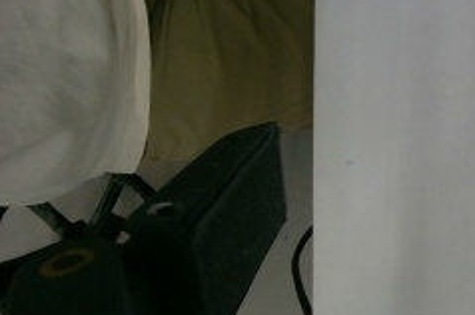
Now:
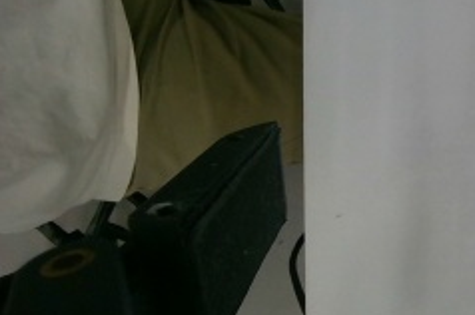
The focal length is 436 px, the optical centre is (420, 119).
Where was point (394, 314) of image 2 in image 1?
[410, 271]
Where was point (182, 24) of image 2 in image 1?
out of view
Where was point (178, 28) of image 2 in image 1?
out of view
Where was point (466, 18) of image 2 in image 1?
out of view
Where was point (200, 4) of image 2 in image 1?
out of view
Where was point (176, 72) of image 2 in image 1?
[185, 33]
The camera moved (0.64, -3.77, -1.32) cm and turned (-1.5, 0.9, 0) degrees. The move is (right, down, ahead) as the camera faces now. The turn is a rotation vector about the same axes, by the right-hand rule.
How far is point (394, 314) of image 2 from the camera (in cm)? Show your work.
Same point in image 1: (410, 271)
Lens distortion: small
With the camera's turn undone = (410, 271) rotated by (1.5, -0.9, 0) degrees = (403, 258)
Disparity in y = 258 − 314 = -56 px
Pixels from centre = 258 − 119 = 139 px
Depth = (focal length × move down − pixels from centre × move ahead) ÷ disparity = (436 × (-3.77) − 139 × (-1.32)) ÷ (-56) = (-1643.72 − (-183.48)) ÷ (-56) = -1460.24 ÷ (-56) = 26.1 cm
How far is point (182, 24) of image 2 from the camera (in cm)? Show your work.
Same point in image 1: out of view, so can't triangulate
Depth by eye ≈ 34.7 cm
